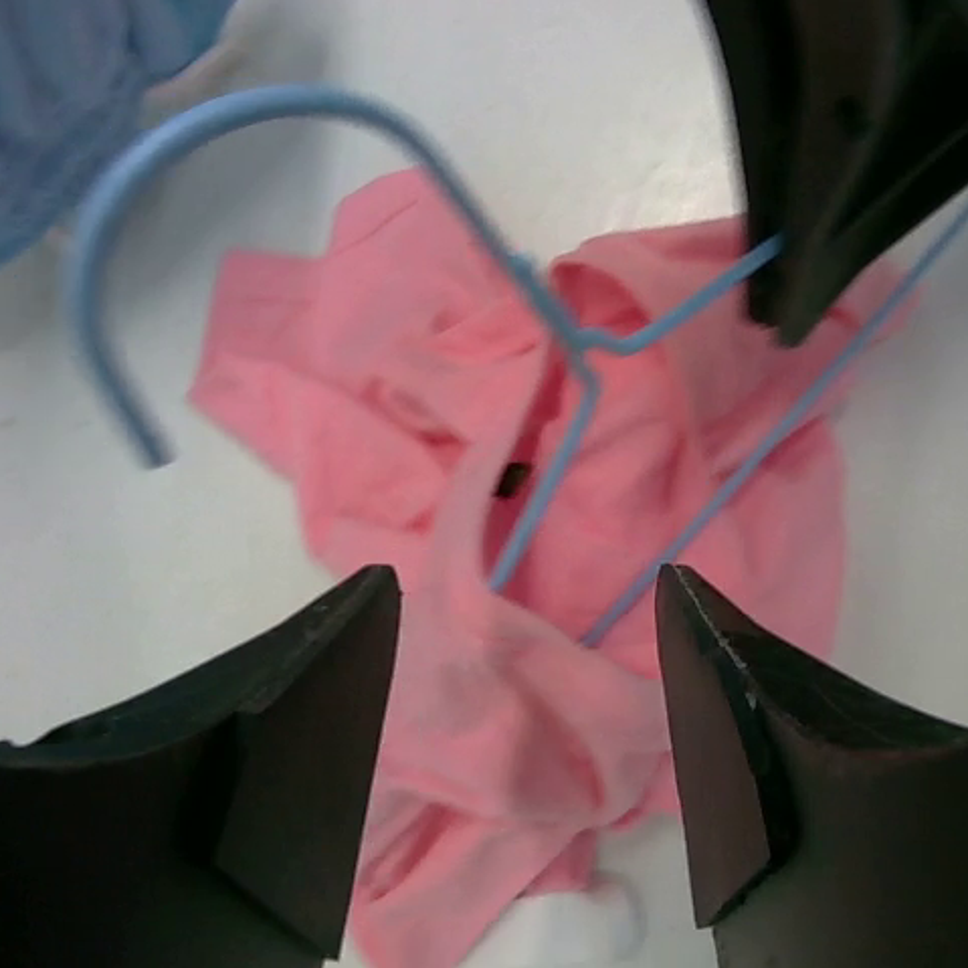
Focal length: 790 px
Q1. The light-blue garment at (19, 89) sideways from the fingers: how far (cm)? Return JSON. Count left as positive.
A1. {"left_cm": 18.1}

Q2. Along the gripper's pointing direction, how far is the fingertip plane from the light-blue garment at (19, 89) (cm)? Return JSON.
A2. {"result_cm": 20.1}

